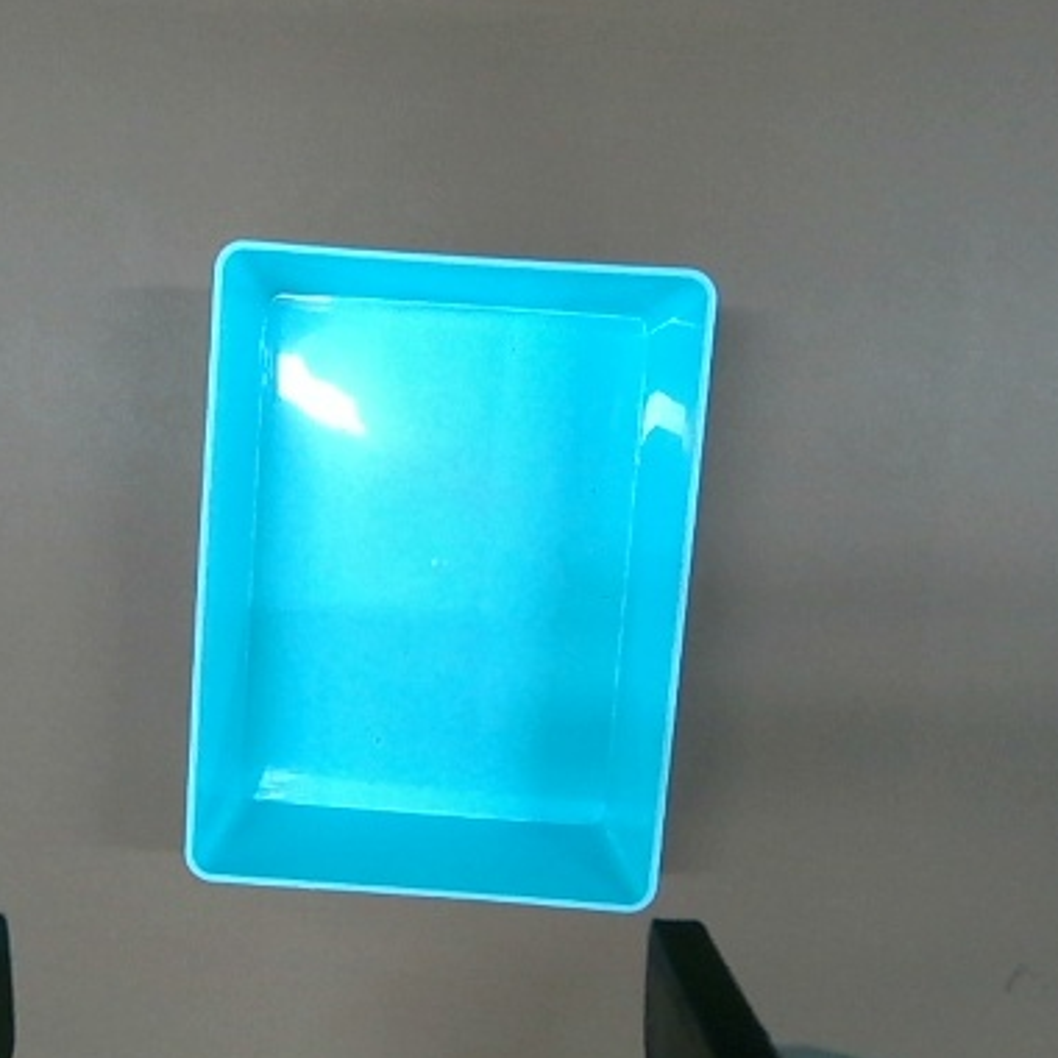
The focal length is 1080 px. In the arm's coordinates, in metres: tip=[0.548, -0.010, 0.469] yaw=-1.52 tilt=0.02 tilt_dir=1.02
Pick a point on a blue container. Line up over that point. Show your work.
Blue container: pixel (226, 566)
Where the gripper would land: (396, 621)
Error right in the image ≈ -0.088 m
Error up in the image ≈ 0.038 m
Image right, in the arm's axes = (cos(yaw), sin(yaw)) = (cos(-1.52), sin(-1.52)) = (0.051, -0.999)
Image up, in the arm's axes = (-sin(yaw), cos(yaw)) = (0.999, 0.051)
Move = error right × image right + error up × image up = -0.088 × (0.051, -0.999) + 0.038 × (0.999, 0.051) = (0.033, 0.090) m
Goal = tip + move = (0.548, -0.010) + (0.033, 0.090) = (0.581, 0.080) m
Distance to move = √(0.033² + 0.090²) = 0.096 m
Lined up before moving (within 0.02 m)? 0.096 ≥ 0.02, so no
